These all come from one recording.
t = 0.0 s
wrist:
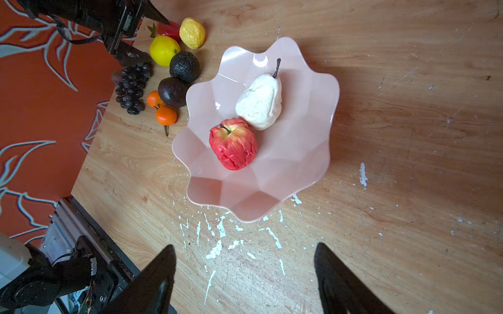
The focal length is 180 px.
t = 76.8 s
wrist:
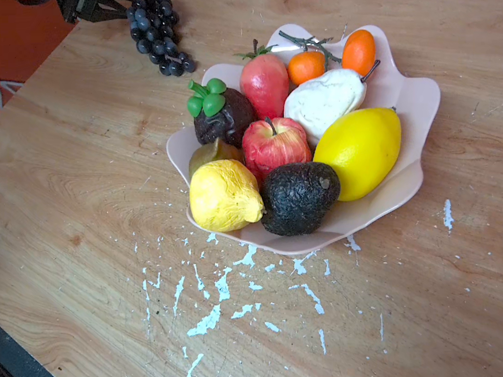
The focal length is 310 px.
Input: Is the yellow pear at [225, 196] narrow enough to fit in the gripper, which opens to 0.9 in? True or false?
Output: false
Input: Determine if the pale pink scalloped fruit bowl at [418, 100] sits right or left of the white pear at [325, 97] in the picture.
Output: right
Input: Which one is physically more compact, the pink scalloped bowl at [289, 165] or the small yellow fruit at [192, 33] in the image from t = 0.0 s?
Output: small yellow fruit
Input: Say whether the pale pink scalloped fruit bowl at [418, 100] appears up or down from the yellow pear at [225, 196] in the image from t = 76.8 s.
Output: up
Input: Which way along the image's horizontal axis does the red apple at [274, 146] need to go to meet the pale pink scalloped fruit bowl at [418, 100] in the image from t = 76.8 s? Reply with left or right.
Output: right
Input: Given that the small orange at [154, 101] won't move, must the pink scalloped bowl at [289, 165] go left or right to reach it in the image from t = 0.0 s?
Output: left
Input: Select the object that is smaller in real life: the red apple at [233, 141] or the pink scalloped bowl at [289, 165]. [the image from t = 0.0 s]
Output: red apple
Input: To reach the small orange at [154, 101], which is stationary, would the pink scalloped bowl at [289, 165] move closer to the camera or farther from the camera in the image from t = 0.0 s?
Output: farther
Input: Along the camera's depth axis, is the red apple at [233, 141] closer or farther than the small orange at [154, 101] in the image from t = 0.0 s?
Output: closer
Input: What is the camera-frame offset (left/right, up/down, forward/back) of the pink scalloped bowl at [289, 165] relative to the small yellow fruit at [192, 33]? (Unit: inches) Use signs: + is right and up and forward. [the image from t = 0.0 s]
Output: [7, -11, -6]
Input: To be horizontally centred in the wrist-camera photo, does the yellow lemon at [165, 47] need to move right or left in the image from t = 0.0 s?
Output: right
